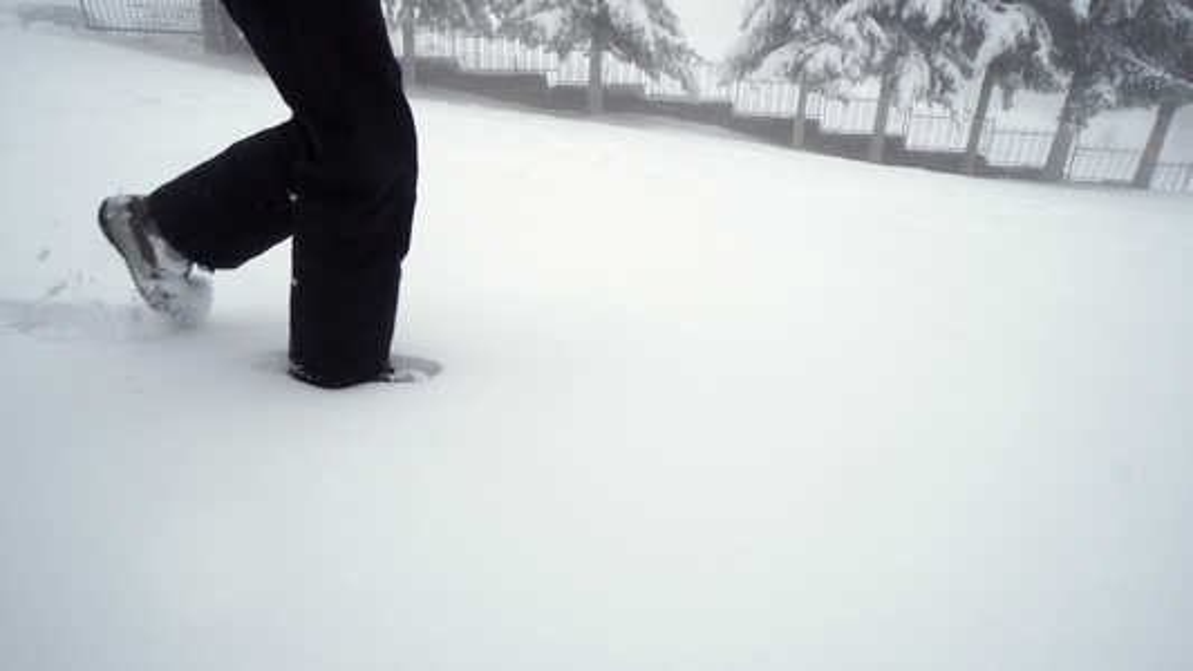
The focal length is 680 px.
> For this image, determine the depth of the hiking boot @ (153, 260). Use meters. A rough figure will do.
Approx. 1.3 meters.
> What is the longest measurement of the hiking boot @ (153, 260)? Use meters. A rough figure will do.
Approx. 0.3 meters.
